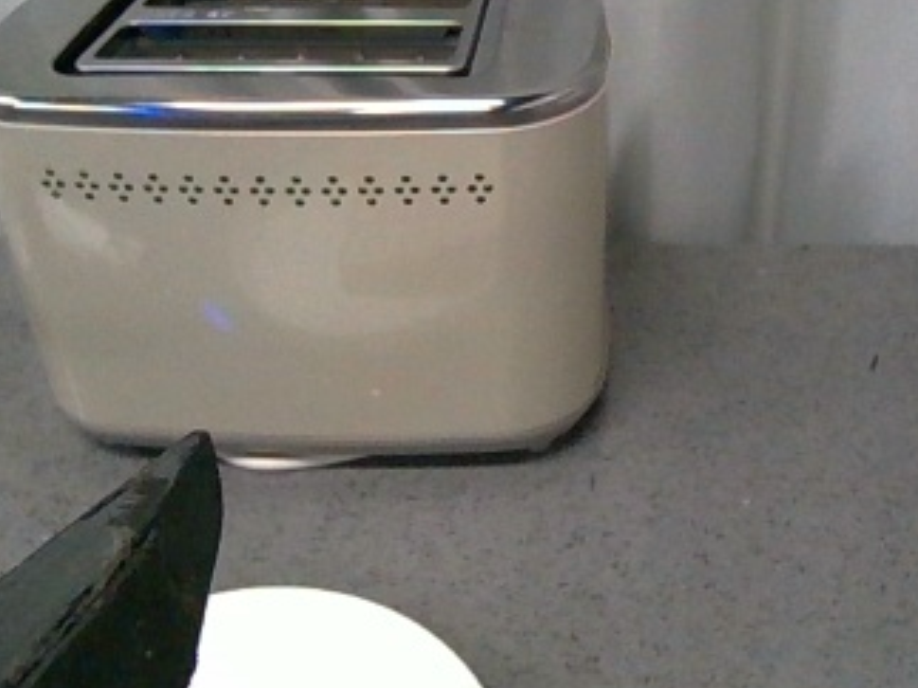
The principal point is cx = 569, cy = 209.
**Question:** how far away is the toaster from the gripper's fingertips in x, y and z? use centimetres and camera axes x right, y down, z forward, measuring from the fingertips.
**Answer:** (-10.7, -3.0, 31.3)

